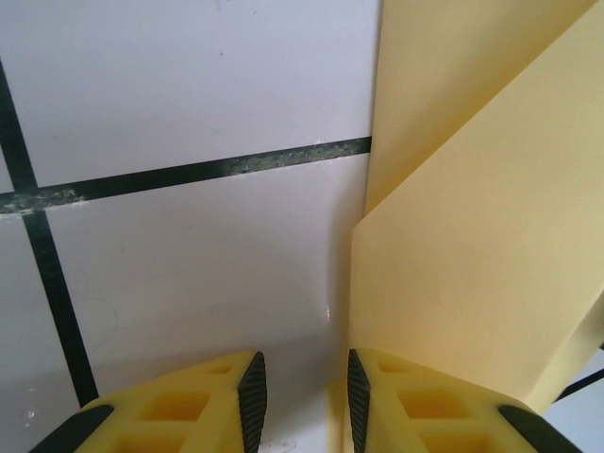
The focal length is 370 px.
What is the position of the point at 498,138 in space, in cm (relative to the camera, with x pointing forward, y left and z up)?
(8.0, -4.3, 2.0)

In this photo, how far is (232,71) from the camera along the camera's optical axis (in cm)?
8.2

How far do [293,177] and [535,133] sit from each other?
5.4 centimetres

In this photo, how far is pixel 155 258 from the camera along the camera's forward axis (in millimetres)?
81

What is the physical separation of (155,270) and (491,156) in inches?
3.05

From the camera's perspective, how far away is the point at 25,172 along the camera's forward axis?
0.232ft

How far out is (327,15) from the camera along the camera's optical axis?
0.088m

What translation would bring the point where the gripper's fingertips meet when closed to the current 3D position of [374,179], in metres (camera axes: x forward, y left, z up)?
(0.001, -0.017, 0.047)

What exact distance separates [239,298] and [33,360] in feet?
0.142

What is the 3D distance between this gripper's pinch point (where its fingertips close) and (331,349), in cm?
1.0

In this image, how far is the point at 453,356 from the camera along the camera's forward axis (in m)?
0.090

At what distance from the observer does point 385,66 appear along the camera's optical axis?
91 millimetres

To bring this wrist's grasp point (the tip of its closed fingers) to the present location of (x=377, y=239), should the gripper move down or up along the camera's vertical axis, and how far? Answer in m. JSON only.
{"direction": "up", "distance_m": 0.032}

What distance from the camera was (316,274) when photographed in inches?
3.76

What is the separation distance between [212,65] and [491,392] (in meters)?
0.085

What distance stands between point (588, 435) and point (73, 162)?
19.9 centimetres

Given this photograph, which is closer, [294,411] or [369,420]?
[369,420]

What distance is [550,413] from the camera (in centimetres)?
13.7

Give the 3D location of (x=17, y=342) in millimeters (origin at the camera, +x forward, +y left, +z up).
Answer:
(74, 57, -23)

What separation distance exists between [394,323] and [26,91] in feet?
0.297

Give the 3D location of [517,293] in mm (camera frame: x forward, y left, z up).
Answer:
(88, -52, -15)

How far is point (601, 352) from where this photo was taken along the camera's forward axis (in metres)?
0.143

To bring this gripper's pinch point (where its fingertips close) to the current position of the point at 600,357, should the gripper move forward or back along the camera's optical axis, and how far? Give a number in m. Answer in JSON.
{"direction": "forward", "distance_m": 0.049}

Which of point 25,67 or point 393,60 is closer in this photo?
point 25,67

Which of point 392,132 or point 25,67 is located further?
point 392,132
